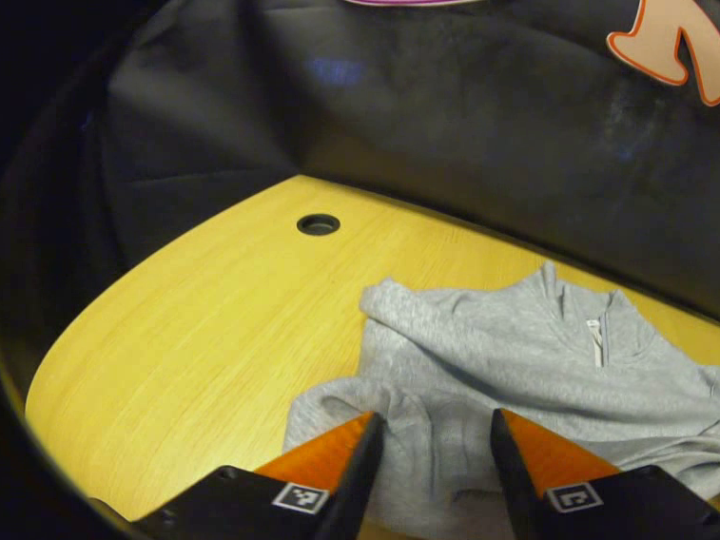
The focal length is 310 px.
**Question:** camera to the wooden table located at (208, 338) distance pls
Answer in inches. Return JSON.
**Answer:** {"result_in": 8.4}

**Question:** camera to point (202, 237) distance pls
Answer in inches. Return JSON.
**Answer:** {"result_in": 13.0}

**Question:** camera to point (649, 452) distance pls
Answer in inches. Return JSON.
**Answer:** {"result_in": 3.8}

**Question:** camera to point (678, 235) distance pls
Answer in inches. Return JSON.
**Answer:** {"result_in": 9.0}

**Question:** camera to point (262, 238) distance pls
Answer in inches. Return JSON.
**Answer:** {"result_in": 13.1}

